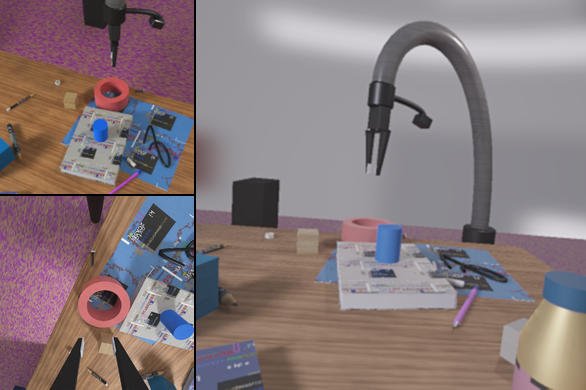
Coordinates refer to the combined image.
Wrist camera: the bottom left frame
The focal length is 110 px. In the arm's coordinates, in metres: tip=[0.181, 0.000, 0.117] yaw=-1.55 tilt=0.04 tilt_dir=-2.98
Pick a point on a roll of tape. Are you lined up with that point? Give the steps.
Roll of tape: pixel (107, 314)
Spot straight below the gripper: (96, 294)
Gap right in the picture ≈ 0.024 m
Gap up in the picture ≈ -0.045 m
Picture right, in the arm's axes = (cos(yaw), sin(yaw)) = (cos(-1.55), sin(-1.55)) = (0.021, -1.000)
Picture up, in the arm's axes = (-sin(yaw), cos(yaw)) = (1.000, 0.021)
Move = gap right · picture right + gap up · picture up = 0.024 · (0.021, -1.000) + (-0.045) · (1.000, 0.021) = (-0.044, -0.025) m
New position = tip + move = (0.181, 0.000) + (-0.044, -0.025) = (0.137, -0.025) m
Length of the move = √((-0.044)² + (-0.025)²) = 0.051 m
Lined up (within 0.02 m)? 0.051 ≥ 0.02, so no
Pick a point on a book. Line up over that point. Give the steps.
Book: pixel (151, 308)
Spot straight below the gripper: (96, 294)
Gap right in the picture ≈ 0.133 m
Gap up in the picture ≈ -0.030 m
Picture right, in the arm's axes = (cos(yaw), sin(yaw)) = (cos(-1.55), sin(-1.55)) = (0.021, -1.000)
Picture up, in the arm's axes = (-sin(yaw), cos(yaw)) = (1.000, 0.021)
Move = gap right · picture right + gap up · picture up = 0.133 · (0.021, -1.000) + (-0.030) · (1.000, 0.021) = (-0.027, -0.134) m
New position = tip + move = (0.181, 0.000) + (-0.027, -0.134) = (0.154, -0.134) m
Length of the move = √((-0.027)² + (-0.134)²) = 0.137 m
Lined up before the move (within 0.02 m)? 0.137 ≥ 0.02, so no
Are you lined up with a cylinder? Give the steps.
Cylinder: pixel (176, 324)
Spot straight below the gripper: (96, 294)
Gap right in the picture ≈ 0.163 m
Gap up in the picture ≈ -0.039 m
Picture right, in the arm's axes = (cos(yaw), sin(yaw)) = (cos(-1.55), sin(-1.55)) = (0.021, -1.000)
Picture up, in the arm's axes = (-sin(yaw), cos(yaw)) = (1.000, 0.021)
Move = gap right · picture right + gap up · picture up = 0.163 · (0.021, -1.000) + (-0.039) · (1.000, 0.021) = (-0.036, -0.164) m
New position = tip + move = (0.181, 0.000) + (-0.036, -0.164) = (0.145, -0.164) m
Length of the move = √((-0.036)² + (-0.164)²) = 0.168 m
Lined up (within 0.02 m)? 0.168 ≥ 0.02, so no
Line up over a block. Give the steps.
Block: pixel (105, 344)
Spot straight below the gripper: (96, 294)
Gap right in the picture ≈ 0.020 m
Gap up in the picture ≈ -0.126 m
Picture right, in the arm's axes = (cos(yaw), sin(yaw)) = (cos(-1.55), sin(-1.55)) = (0.021, -1.000)
Picture up, in the arm's axes = (-sin(yaw), cos(yaw)) = (1.000, 0.021)
Move = gap right · picture right + gap up · picture up = 0.020 · (0.021, -1.000) + (-0.126) · (1.000, 0.021) = (-0.126, -0.023) m
New position = tip + move = (0.181, 0.000) + (-0.126, -0.023) = (0.055, -0.023) m
Length of the move = √((-0.126)² + (-0.023)²) = 0.128 m
Lined up before the move (within 0.02 m)? 0.128 ≥ 0.02, so no
